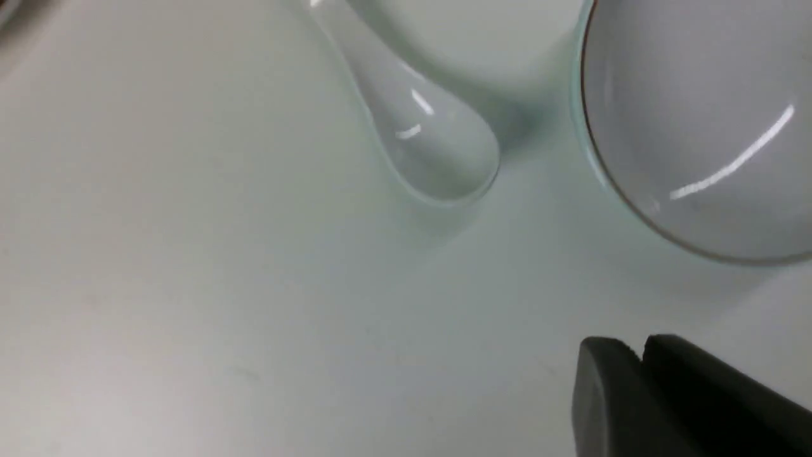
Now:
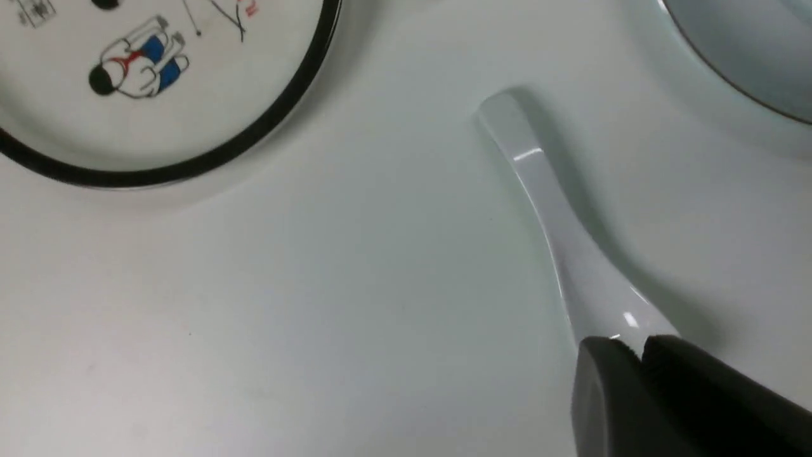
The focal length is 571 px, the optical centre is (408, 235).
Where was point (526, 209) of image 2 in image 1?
[312, 25]
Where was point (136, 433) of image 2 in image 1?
out of view
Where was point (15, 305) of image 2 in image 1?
out of view
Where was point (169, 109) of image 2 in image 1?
out of view
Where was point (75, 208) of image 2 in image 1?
out of view
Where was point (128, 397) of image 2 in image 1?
out of view
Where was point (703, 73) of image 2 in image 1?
out of view
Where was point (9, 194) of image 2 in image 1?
out of view
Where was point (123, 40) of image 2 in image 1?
out of view
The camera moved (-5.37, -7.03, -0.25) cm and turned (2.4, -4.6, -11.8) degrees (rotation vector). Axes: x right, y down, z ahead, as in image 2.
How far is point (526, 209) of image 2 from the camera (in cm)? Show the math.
In image 1: (312, 25)
Lens distortion: small
Corrected for the turn = (312, 25) rotated by (-2.4, 4.6, 11.8) degrees = (401, 43)
Parallax in y = 43 − 209 = -166 px
Pixels from centre = 43 − 235 = -192 px
Depth = (focal length × move down − pixels from centre × move ahead) ÷ parallax = (571 × (-7.03) − (-192) × (-0.25)) ÷ (-166) = (-4014.13 − 48) ÷ (-166) = -4062.13 ÷ (-166) = 24.5 cm
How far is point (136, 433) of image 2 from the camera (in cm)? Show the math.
In image 1: out of view, so can't triangulate
Depth by eye ≈ 26.1 cm
